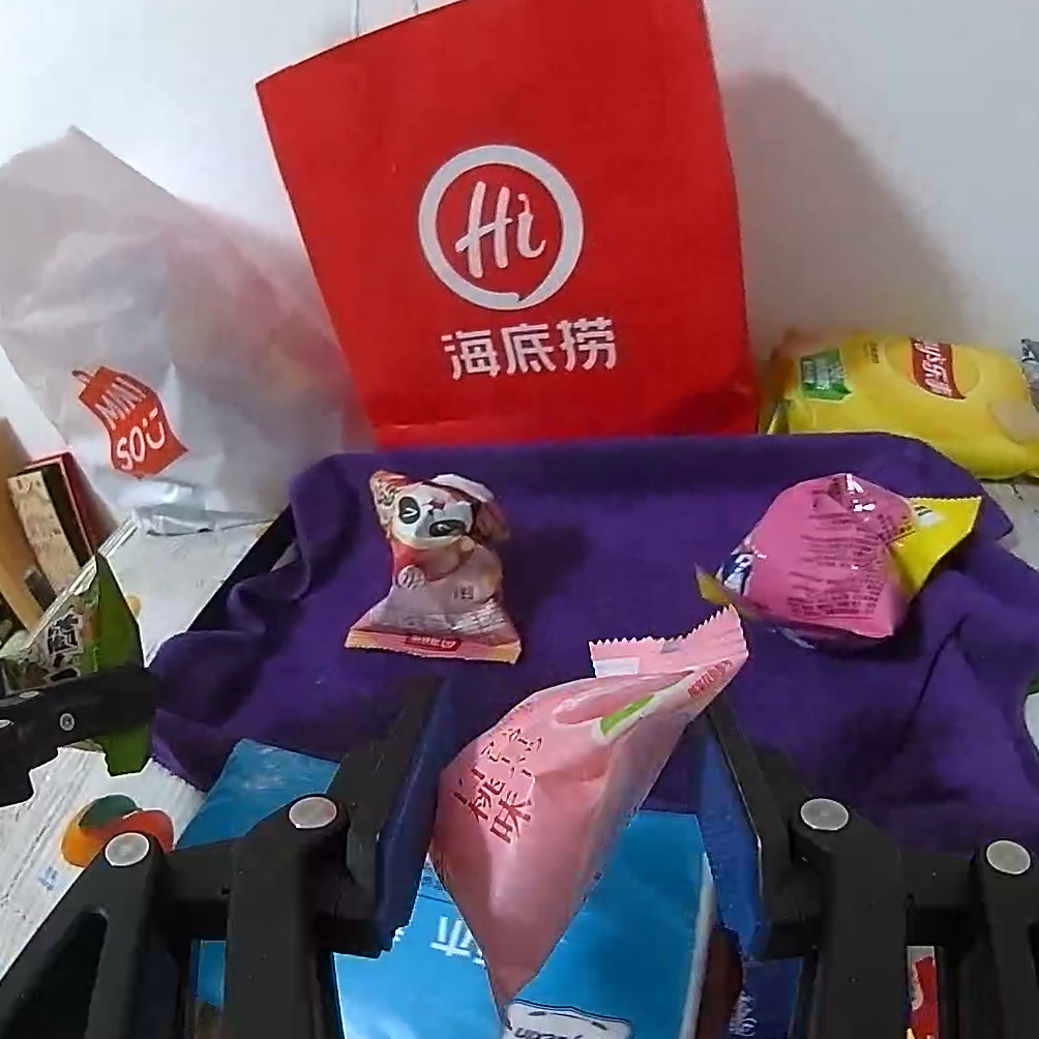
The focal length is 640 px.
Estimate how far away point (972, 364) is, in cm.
31.9
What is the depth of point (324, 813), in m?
0.073
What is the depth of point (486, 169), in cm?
26.3
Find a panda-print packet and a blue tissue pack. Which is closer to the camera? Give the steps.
Panda-print packet: at (438, 567), depth ≈ 26.0 cm
Blue tissue pack: at (453, 1017), depth ≈ 10.7 cm
Depths: 10.7 < 26.0
Answer: blue tissue pack
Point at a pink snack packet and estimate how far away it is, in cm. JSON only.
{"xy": [567, 810], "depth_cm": 8.3}
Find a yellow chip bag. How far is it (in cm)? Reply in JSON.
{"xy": [919, 396], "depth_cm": 30.6}
